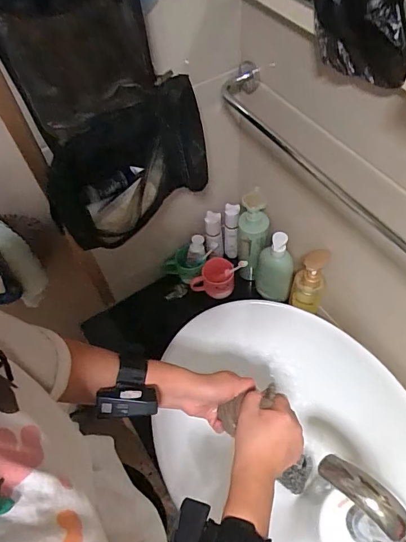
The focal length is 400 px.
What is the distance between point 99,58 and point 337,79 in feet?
1.010

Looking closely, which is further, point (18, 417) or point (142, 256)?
point (142, 256)

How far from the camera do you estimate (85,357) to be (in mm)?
485

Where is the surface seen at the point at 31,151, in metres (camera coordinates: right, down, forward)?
(-0.256, -0.177, 0.608)

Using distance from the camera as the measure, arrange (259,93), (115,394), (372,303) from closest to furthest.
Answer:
(115,394), (259,93), (372,303)

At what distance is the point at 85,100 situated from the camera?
1.861 ft

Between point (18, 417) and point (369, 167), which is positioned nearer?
point (18, 417)

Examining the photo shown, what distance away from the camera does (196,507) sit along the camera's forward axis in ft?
1.352

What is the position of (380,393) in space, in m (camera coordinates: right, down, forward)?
(0.332, 0.228, 0.721)

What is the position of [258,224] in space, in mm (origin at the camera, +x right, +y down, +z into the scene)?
(117, -97, 838)

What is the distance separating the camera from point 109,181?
65.0 centimetres

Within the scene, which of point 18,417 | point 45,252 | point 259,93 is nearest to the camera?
point 18,417

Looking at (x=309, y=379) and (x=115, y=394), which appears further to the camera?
(x=309, y=379)

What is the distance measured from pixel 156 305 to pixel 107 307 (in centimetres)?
11.8

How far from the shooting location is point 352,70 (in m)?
0.489

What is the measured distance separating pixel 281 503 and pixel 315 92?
0.678 metres

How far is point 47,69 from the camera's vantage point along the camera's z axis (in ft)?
1.698

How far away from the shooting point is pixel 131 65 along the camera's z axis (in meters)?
0.549

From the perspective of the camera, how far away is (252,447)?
17.47 inches

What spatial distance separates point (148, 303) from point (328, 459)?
1.901ft

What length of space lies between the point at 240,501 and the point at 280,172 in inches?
25.83

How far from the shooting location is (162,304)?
971 millimetres

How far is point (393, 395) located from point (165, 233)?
0.581m
